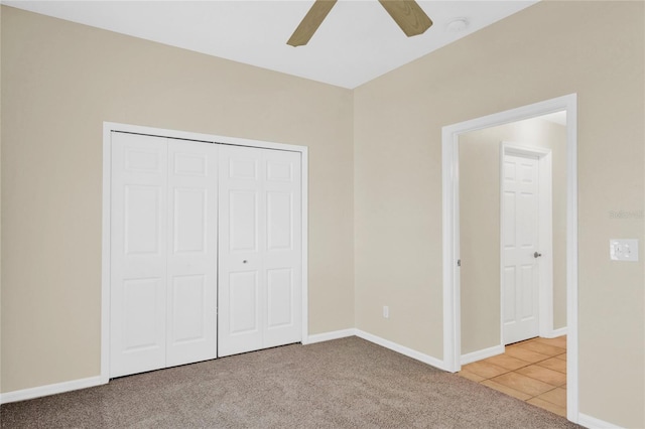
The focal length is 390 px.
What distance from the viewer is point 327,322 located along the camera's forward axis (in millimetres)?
4285

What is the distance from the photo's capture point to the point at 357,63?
12.6 feet

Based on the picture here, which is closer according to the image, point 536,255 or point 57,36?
point 57,36

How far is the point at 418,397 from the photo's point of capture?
2836 millimetres

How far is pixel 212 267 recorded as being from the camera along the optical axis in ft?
11.9

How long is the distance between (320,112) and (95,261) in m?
2.65

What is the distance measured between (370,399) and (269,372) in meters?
0.95

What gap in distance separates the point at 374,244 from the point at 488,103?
1.83 metres

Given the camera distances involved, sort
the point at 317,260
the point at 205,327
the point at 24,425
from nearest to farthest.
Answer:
the point at 24,425
the point at 205,327
the point at 317,260

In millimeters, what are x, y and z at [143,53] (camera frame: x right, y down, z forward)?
(-1539, -1383, 3326)

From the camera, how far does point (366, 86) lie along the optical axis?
4.35 m

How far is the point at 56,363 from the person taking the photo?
292 centimetres

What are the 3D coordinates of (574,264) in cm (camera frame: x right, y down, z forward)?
(162, 32, 249)

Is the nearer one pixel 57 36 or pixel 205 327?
pixel 57 36

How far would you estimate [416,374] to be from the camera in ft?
10.8

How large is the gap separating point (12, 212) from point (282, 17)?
8.06 feet

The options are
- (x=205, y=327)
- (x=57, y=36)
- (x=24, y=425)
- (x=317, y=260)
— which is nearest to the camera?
(x=24, y=425)

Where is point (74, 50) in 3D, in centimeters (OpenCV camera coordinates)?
(-196, -129, 305)

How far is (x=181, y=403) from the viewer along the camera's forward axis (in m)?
2.74

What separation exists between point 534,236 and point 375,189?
1952 mm

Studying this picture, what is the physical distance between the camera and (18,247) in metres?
2.82

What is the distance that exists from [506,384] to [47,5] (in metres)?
4.54
